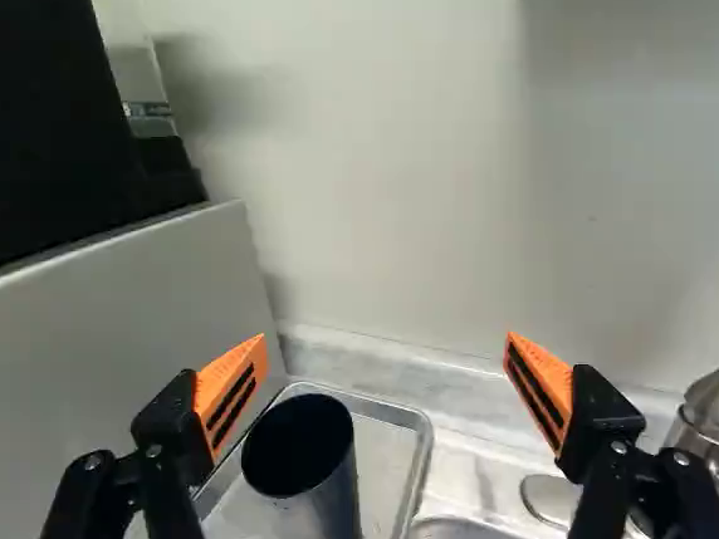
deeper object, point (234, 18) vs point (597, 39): Point (234, 18).
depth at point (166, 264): 294 mm.
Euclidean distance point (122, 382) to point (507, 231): 398 mm.
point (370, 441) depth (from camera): 410 mm.
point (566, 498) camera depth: 315 mm.
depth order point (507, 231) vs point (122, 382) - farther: Point (507, 231).
